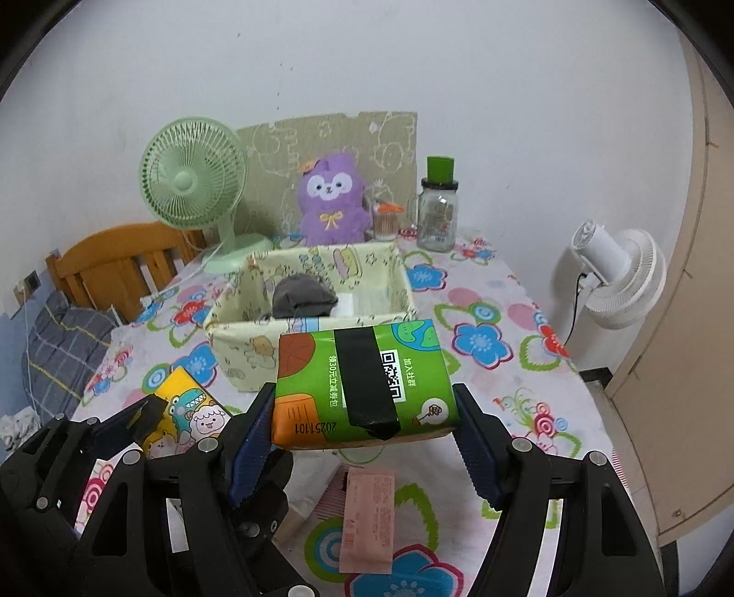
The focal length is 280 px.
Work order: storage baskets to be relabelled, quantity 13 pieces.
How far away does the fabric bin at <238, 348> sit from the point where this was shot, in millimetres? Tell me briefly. Close to 238mm.
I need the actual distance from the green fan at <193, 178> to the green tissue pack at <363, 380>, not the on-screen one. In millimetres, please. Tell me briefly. 461mm or so.
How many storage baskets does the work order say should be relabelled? 13 pieces
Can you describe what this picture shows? Black robotic grippers reach over a table with a floral cloth that holds a patterned open box, a fan, a plush toy and a jar, with another fan on the wall to the right.
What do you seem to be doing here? You seem to be holding a green and orange package over the table, perhaps to put it in the open box.
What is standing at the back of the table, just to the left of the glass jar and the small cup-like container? It is a purple plush toy with a white face and a yellow bow.
